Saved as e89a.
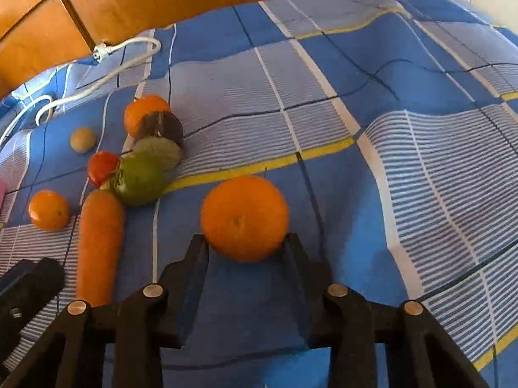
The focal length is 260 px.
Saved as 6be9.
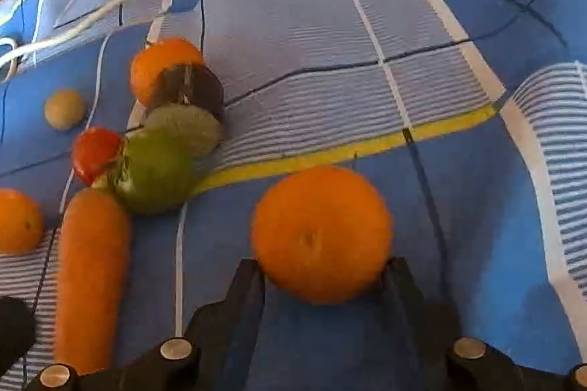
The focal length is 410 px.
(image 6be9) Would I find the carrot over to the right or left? left
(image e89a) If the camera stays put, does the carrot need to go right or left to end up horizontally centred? right
